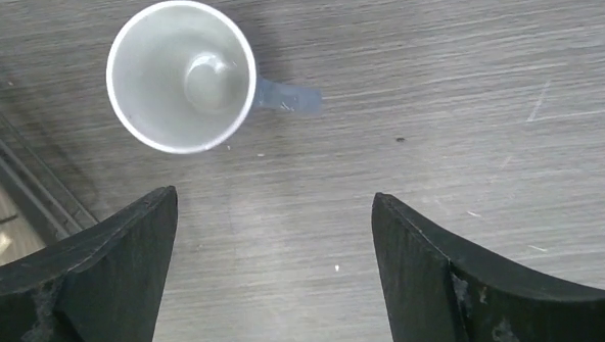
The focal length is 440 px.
For my depth test, please say which of the point at (248,76) and the point at (220,57) is the farther object.
Answer:
the point at (220,57)
Work out how far the mug @ (182,77) is from the point at (43,98). (Unit: cm) Roughly is fine.
Answer:
10 cm
Tell me how far into the scene the point at (575,231) sits, measured from the camera. (Unit: cm) Roughly is fine.
Answer:
29 cm
Distance of the mug @ (182,77) from the lens, in cm? Roughly is fine.
Answer:
27 cm
What is the depth value of the point at (577,156), in cm? Roughly is fine.
Answer:
29 cm
Can you tell how far the point at (29,128) is from the camera, in cm? Roughly is fine.
Answer:
29 cm
Is the point at (43,98) more than 10 cm from where the picture was taken?
Answer:
yes
